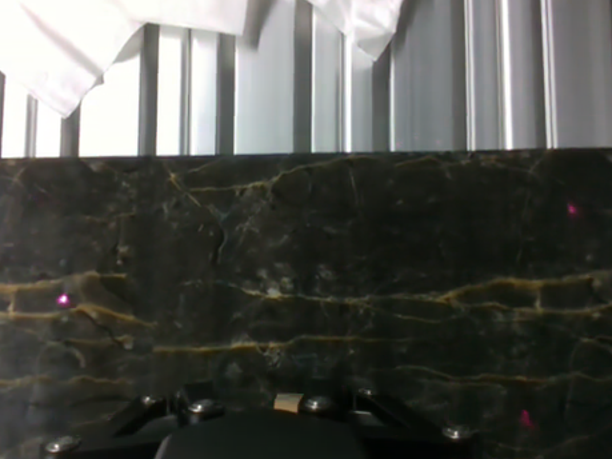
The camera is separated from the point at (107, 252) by 29.4 centimetres.
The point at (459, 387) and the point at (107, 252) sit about 18.2 centimetres from each other.
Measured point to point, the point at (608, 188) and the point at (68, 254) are 26.6 centimetres apart.
